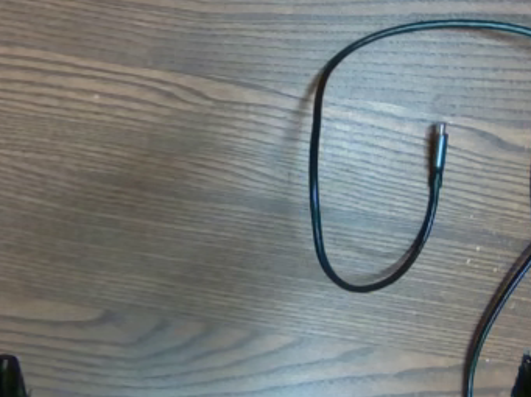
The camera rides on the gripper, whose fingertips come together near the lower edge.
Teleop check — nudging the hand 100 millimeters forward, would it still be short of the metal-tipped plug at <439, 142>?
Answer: yep
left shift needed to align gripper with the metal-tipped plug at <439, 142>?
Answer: nope
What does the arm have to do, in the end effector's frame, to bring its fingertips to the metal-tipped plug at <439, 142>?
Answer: 108 millimeters to the right, 38 millimeters down, 246 millimeters forward
